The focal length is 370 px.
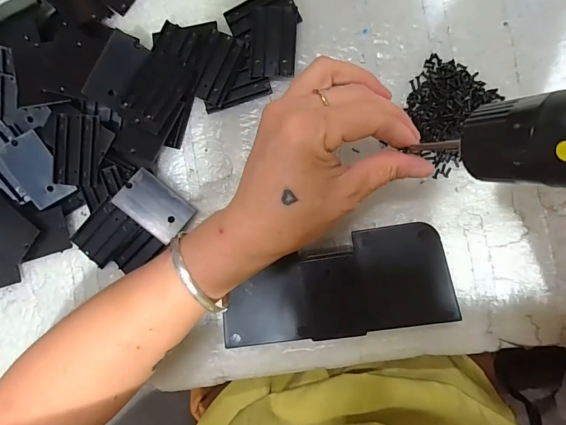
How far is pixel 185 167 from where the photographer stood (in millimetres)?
301

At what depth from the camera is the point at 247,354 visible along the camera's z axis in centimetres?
28.6

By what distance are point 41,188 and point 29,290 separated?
90 mm

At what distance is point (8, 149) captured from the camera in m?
0.288

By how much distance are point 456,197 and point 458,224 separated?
0.81 inches

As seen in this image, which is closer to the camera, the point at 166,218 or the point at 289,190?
the point at 289,190

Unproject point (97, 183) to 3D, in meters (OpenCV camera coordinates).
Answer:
(-0.145, -0.022, 0.286)

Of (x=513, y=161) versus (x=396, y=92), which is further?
(x=396, y=92)

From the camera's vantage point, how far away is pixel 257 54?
284 millimetres

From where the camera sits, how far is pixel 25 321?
0.312 m

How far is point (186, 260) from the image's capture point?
0.688 ft

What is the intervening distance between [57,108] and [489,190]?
1.099 feet

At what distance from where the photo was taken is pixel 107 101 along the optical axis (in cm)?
28.3

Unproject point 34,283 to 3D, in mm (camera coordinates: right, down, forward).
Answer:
(-213, 60, 313)

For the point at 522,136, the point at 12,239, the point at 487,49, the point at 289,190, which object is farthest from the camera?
the point at 12,239

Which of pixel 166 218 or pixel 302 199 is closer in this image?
pixel 302 199

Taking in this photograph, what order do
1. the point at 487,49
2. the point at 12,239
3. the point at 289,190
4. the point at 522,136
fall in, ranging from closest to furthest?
1. the point at 522,136
2. the point at 289,190
3. the point at 487,49
4. the point at 12,239

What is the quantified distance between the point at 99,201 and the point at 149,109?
83mm

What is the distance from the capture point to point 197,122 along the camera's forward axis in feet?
0.981

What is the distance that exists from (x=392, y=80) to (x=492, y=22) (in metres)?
0.083

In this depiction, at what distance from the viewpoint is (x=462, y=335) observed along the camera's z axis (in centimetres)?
26.9

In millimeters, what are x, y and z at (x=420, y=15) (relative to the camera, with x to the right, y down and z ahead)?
(106, -151, 280)

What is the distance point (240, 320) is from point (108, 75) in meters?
0.210
